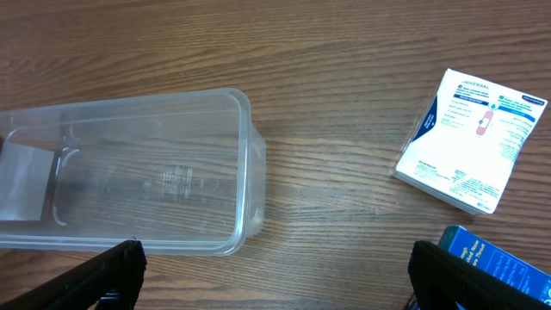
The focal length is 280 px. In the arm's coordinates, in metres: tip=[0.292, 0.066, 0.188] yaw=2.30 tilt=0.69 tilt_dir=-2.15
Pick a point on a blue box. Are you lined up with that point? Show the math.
Blue box: pixel (461, 244)
Where the gripper would land if lowered vertically: (315, 233)
Error right in the picture ≈ 0.121 m
Error up in the picture ≈ -0.007 m
Picture right, in the arm's axes = (cos(yaw), sin(yaw)) = (cos(2.30), sin(2.30)) = (-0.666, 0.746)
Picture up, in the arm's axes = (-sin(yaw), cos(yaw)) = (-0.746, -0.666)
Move = error right × picture right + error up × picture up = 0.121 × (-0.666, 0.746) + (-0.007) × (-0.746, -0.666) = (-0.075, 0.095) m
Goal = tip + move = (0.292, 0.066) + (-0.075, 0.095) = (0.217, 0.161) m
Distance to move = √((-0.075)² + 0.095²) = 0.121 m
Lined up (within 0.02 m)? 0.121 ≥ 0.02, so no
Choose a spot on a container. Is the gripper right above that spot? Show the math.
Container: pixel (139, 168)
Where the gripper would land if lowered vertically: (315, 233)
Error right in the picture ≈ -0.220 m
Error up in the picture ≈ 0.075 m
Picture right, in the arm's axes = (cos(yaw), sin(yaw)) = (cos(2.30), sin(2.30)) = (-0.666, 0.746)
Picture up, in the arm's axes = (-sin(yaw), cos(yaw)) = (-0.746, -0.666)
Move = error right × picture right + error up × picture up = -0.220 × (-0.666, 0.746) + 0.075 × (-0.746, -0.666) = (0.091, -0.214) m
Goal = tip + move = (0.292, 0.066) + (0.091, -0.214) = (0.383, -0.148) m
Distance to move = √(0.091² + (-0.214)²) = 0.233 m
Lined up (within 0.02 m)? 0.233 ≥ 0.02, so no
